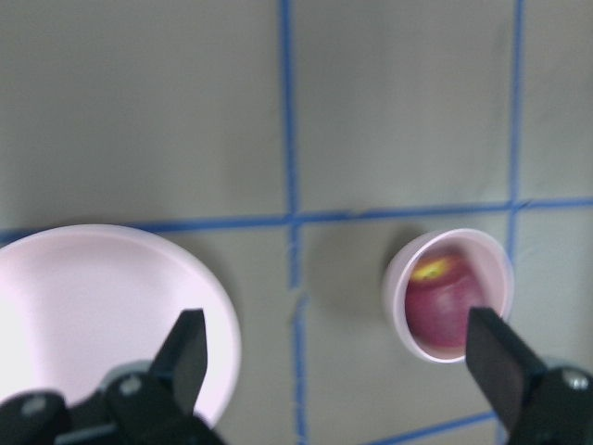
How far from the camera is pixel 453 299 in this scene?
382 millimetres

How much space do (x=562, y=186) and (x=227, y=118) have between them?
0.379 m

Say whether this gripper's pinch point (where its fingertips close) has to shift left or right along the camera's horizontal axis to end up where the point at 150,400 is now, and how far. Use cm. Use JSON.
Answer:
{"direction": "left", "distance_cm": 4.6}

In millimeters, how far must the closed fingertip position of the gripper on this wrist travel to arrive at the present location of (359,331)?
248

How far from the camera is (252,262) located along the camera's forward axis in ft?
1.129

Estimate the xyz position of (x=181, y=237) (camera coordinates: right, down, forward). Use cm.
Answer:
(-9.0, 1.2, 31.9)

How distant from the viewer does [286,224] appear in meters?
0.351

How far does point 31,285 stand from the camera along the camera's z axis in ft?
0.913

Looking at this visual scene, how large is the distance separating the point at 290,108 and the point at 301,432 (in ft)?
0.927

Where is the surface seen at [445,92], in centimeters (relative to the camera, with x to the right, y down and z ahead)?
(12.8, -11.7, 39.3)

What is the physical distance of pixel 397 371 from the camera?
422 mm

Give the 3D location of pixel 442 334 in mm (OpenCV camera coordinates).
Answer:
(122, 100, 383)

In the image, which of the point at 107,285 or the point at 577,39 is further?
the point at 577,39

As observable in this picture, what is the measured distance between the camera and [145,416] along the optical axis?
9.0 cm

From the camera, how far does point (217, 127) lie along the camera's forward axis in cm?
31.7

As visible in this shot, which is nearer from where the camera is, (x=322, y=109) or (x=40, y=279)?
(x=40, y=279)

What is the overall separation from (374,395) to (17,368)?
0.297 meters

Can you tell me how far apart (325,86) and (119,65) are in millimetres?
152

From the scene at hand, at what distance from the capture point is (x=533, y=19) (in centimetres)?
42.2

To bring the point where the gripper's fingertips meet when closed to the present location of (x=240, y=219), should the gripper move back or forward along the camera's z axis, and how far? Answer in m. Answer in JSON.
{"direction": "forward", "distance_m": 0.176}

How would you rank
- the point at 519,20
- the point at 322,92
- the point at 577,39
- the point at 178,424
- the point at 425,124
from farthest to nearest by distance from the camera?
1. the point at 577,39
2. the point at 519,20
3. the point at 425,124
4. the point at 322,92
5. the point at 178,424

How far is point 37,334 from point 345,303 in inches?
9.25

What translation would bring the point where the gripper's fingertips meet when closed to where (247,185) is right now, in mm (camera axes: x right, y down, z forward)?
(-55, -65, 174)

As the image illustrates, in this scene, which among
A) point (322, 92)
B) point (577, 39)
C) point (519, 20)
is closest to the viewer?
point (322, 92)

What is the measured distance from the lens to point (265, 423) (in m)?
0.372

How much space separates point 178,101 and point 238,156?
5.7cm
